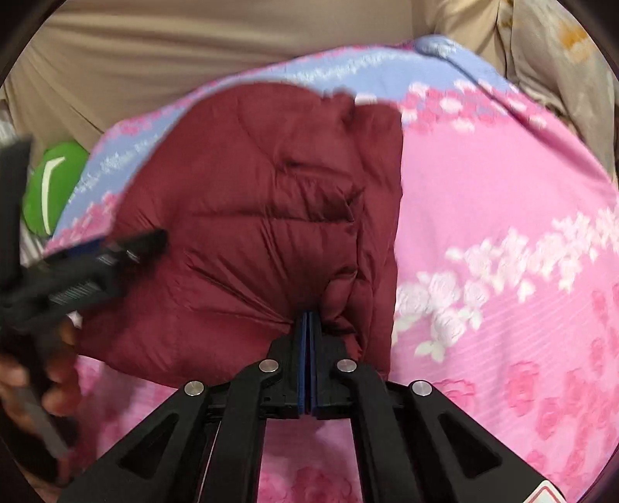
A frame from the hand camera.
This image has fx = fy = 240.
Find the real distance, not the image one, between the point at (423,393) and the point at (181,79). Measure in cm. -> Roughly 70.1 cm.
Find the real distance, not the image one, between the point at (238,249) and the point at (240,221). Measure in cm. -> Roughly 1.7 cm.
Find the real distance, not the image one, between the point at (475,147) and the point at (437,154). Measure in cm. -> Roughly 6.3 cm.
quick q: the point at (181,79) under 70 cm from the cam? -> Yes.
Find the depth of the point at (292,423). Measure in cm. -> Roughly 11.7 cm.
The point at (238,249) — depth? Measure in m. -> Roughly 0.127 m.
